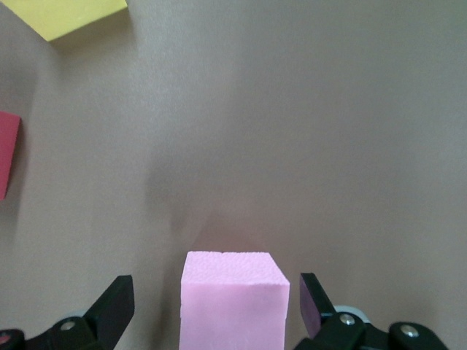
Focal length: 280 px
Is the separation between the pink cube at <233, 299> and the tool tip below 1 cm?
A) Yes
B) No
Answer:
B
